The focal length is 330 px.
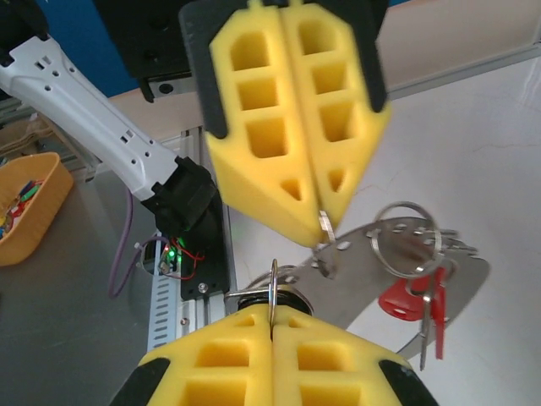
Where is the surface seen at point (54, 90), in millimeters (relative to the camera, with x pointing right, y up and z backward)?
(-221, 115, -339)

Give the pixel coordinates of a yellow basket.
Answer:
[25,199]

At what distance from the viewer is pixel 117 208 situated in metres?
0.63

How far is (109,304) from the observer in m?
0.49

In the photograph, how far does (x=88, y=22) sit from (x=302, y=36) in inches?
24.27

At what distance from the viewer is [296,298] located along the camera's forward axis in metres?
0.09

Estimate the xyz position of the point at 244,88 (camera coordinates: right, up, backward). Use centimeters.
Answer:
(-0.6, 3.0, -8.6)

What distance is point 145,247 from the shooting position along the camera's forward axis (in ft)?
1.78

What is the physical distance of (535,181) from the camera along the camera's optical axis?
1.498 ft

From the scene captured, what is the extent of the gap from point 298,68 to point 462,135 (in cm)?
55.5

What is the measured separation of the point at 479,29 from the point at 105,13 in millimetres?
811

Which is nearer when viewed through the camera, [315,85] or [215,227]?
[315,85]

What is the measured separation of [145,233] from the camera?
569mm

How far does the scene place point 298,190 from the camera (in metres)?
0.09

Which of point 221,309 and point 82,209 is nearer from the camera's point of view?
point 221,309

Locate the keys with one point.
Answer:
(404, 301)

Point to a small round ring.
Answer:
(407, 239)

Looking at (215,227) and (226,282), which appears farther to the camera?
(215,227)

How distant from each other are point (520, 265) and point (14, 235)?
0.74m

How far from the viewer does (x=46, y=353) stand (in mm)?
463
